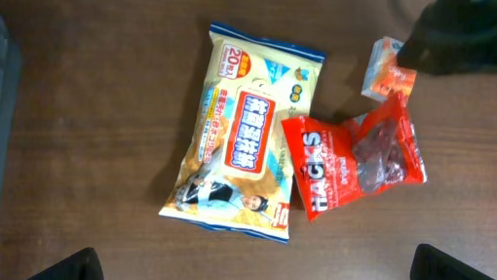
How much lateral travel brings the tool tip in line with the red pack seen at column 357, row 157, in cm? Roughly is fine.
11 right
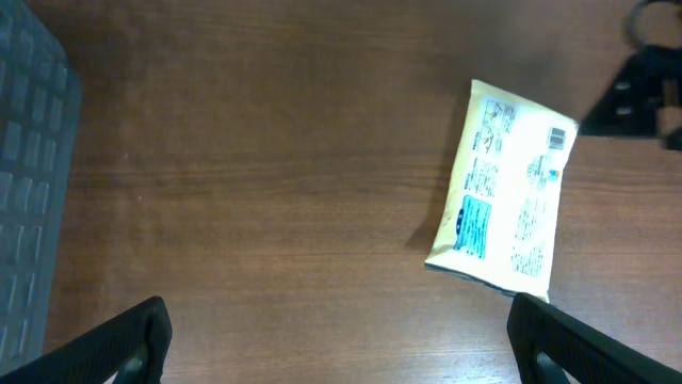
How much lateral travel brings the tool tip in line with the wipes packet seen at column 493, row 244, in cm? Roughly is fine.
16 right
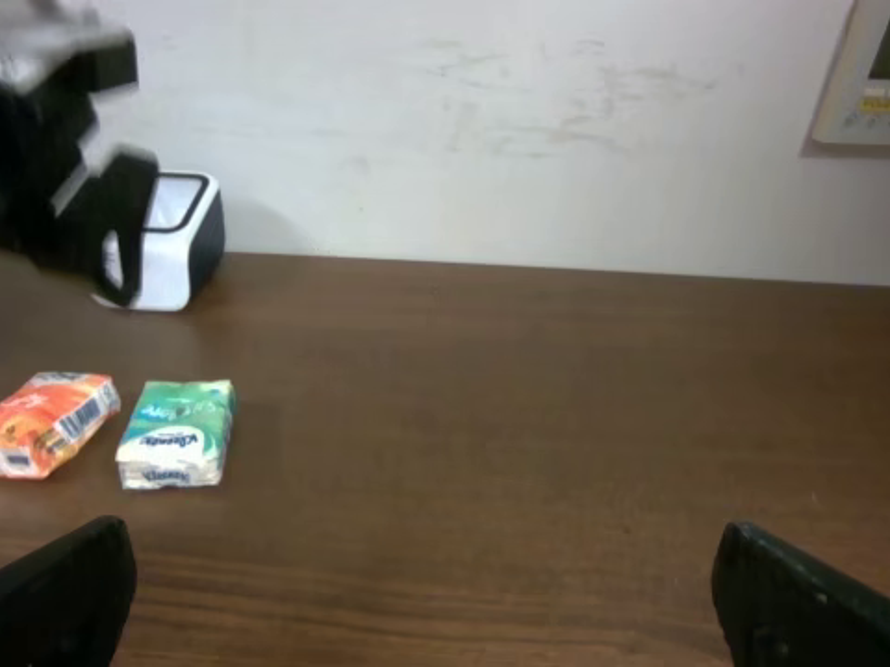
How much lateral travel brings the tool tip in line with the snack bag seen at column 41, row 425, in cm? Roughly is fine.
21 left
